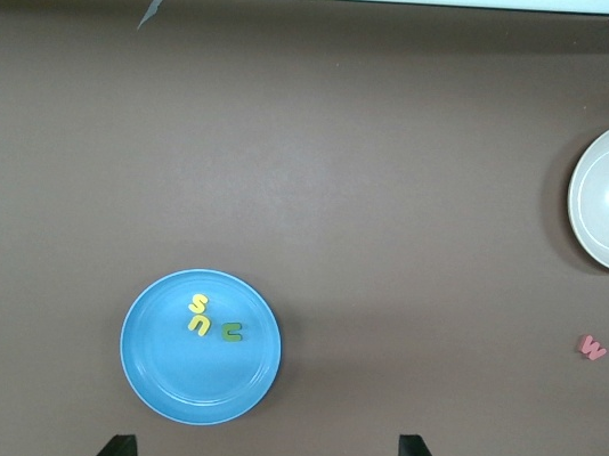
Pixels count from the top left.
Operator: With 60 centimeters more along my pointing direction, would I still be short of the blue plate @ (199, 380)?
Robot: no
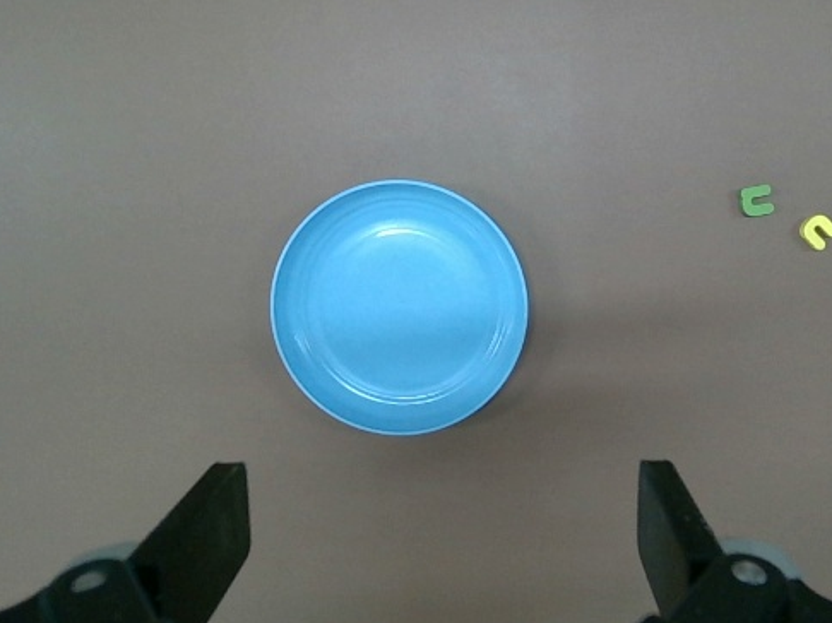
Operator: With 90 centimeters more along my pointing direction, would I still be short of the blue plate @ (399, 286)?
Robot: no
